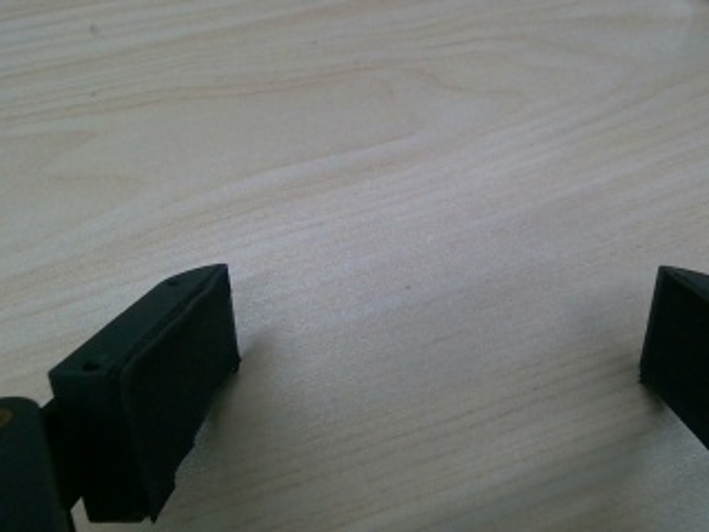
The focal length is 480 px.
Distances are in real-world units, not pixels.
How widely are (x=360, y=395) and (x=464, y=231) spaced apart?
0.151 feet

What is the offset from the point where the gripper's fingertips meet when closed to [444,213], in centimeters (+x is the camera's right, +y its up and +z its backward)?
(0.3, 2.0, -0.6)

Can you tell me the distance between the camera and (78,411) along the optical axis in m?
0.059

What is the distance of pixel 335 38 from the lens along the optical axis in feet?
0.490

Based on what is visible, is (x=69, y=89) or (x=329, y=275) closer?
(x=329, y=275)

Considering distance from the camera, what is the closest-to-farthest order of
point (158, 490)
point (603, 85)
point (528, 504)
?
point (158, 490) < point (528, 504) < point (603, 85)

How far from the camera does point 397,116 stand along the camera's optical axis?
0.133 m

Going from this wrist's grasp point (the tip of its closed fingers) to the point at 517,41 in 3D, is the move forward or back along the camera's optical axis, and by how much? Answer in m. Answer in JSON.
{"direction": "forward", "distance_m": 0.032}

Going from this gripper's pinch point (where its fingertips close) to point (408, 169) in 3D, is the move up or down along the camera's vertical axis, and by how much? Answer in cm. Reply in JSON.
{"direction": "up", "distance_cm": 3.3}

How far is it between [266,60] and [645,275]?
121mm

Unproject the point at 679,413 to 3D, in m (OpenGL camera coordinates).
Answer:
(0.058, -0.026, -0.080)

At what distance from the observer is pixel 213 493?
3.69 inches

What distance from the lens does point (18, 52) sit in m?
0.156

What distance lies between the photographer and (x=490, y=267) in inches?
4.34

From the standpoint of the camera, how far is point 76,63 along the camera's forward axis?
0.498 feet

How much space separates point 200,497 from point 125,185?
80 mm

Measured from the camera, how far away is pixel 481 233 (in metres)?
0.115

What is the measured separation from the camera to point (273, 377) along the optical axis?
10.3cm

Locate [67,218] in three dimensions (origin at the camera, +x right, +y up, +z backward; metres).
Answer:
(-0.071, 0.012, -0.126)

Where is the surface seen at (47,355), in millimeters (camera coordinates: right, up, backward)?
(-66, -19, -109)

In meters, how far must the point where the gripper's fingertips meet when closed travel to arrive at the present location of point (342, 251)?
0.025

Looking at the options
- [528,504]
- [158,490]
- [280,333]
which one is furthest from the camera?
[280,333]

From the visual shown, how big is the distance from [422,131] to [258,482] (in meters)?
0.094

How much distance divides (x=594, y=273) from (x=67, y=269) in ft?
0.406

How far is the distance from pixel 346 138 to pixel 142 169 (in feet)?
0.177

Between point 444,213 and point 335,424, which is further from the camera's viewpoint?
point 444,213
